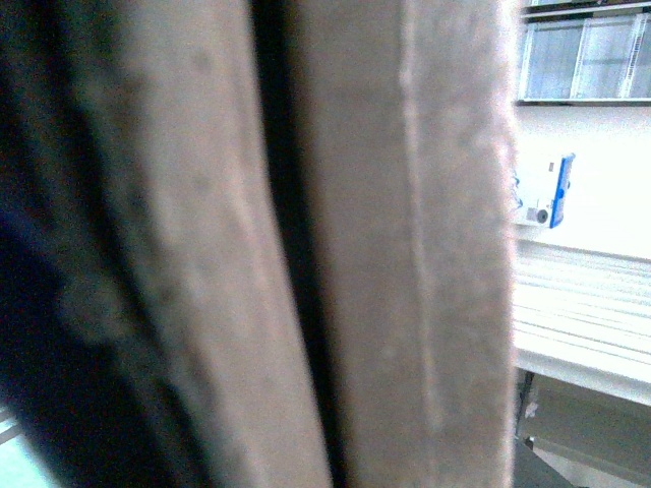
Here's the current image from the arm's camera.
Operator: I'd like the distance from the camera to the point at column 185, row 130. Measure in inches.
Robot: 2.4
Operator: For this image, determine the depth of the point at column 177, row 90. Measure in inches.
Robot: 2.3
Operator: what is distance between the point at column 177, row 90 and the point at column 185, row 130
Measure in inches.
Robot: 0.2
